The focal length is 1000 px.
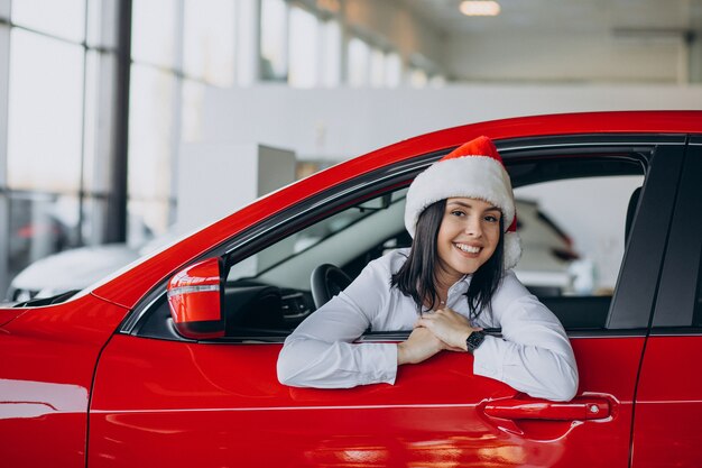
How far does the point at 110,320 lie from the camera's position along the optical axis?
1.92 m

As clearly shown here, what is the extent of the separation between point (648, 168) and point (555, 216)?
933cm

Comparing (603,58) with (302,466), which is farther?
(603,58)

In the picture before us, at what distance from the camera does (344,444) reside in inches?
68.6

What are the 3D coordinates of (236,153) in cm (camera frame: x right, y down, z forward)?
(-47, -33, 412)

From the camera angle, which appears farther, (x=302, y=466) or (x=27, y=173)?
(x=27, y=173)

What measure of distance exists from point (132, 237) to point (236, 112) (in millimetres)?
1950

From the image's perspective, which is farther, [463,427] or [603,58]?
[603,58]

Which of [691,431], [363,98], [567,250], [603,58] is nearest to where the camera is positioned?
[691,431]

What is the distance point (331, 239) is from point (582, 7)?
64.1 feet

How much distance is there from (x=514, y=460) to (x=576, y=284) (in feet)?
18.1

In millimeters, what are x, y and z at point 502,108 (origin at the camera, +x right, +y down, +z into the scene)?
(1672, -1382, 11039)

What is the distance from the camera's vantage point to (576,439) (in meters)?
1.70

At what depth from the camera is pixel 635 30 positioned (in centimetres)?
2186

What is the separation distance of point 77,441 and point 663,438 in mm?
1028

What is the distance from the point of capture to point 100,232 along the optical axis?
1112 centimetres

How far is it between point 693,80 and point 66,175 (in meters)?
17.5

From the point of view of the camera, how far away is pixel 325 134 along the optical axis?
11.6 metres

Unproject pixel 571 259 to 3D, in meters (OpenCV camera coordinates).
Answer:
(1.81, 0.21, 8.26)

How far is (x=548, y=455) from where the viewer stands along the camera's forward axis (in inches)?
66.9

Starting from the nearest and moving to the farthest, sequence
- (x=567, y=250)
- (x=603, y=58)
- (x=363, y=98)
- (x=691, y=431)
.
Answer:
1. (x=691, y=431)
2. (x=567, y=250)
3. (x=363, y=98)
4. (x=603, y=58)

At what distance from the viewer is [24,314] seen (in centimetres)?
201

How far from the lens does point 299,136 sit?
11.6m
